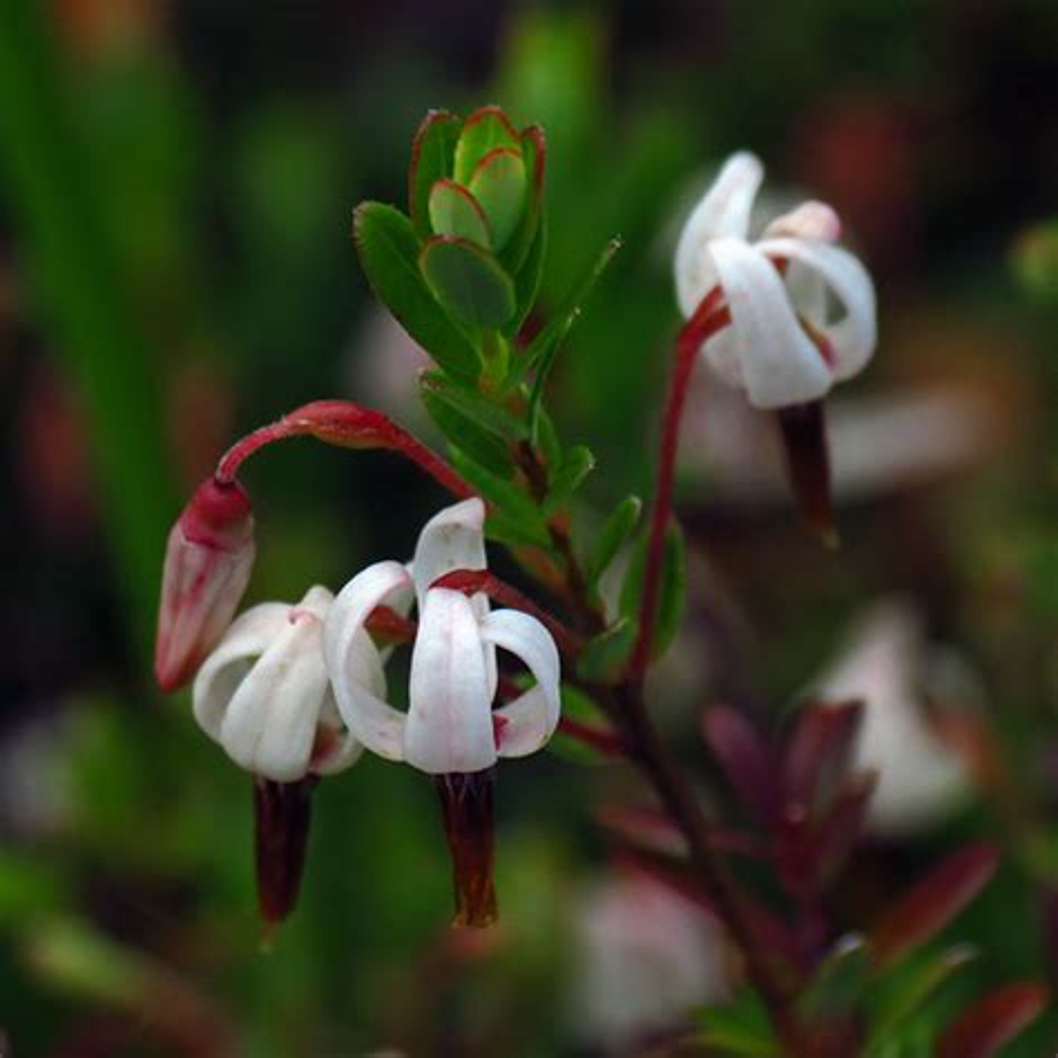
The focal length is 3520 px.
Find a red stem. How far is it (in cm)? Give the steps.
Position in the image: (668, 465)
Edges: (632, 679), (717, 286)
Apparent size = sqrt((717 - 632)**2 + (679 - 286)**2) = 402 px
Physical size ~ 1.7 cm
Distance from the camera = focal length * physical size / apparent size = 3520 * 1.7 / 402 = 14.9 cm
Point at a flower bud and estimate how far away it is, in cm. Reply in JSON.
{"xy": [202, 579], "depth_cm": 14.6}
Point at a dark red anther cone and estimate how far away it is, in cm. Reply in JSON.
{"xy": [469, 842], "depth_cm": 14.0}
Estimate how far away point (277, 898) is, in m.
0.150
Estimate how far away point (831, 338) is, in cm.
15.0
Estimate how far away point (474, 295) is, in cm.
14.0
